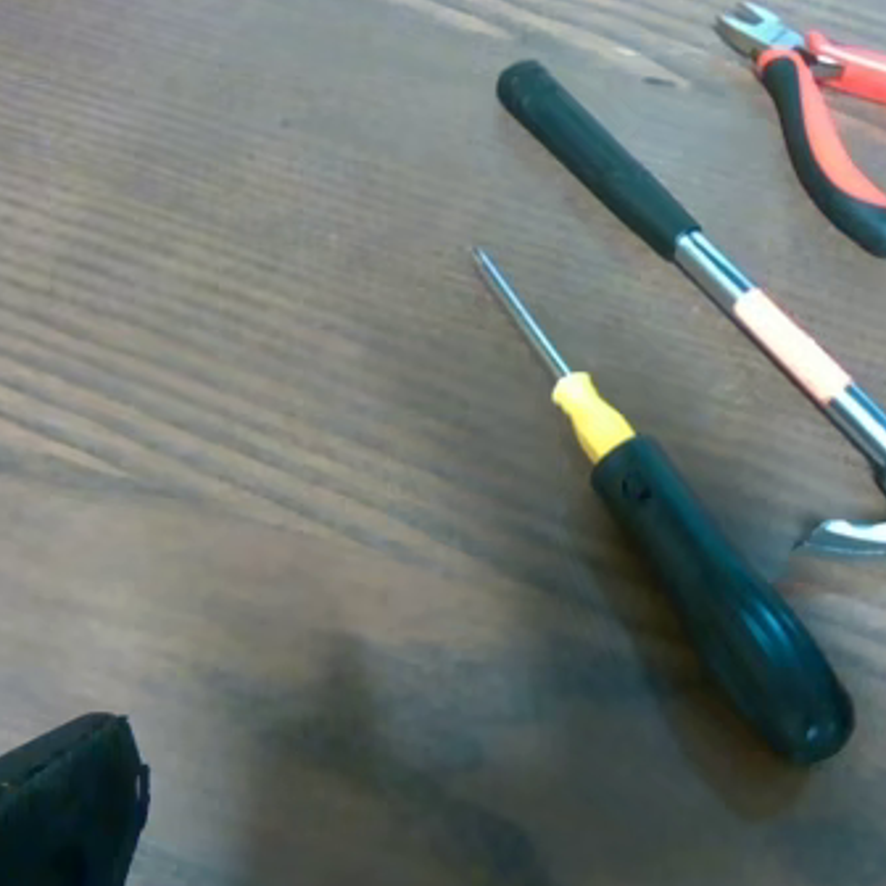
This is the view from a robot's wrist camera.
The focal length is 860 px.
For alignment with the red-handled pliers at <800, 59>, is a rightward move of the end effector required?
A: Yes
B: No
A
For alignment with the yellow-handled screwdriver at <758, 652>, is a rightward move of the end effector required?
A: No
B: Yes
B
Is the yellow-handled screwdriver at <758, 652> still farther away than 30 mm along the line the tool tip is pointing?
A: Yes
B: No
A
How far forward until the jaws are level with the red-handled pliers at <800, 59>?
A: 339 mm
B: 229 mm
B
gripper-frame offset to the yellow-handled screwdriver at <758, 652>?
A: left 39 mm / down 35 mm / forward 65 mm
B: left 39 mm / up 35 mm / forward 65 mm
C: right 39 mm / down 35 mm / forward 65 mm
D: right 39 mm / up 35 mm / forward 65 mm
C
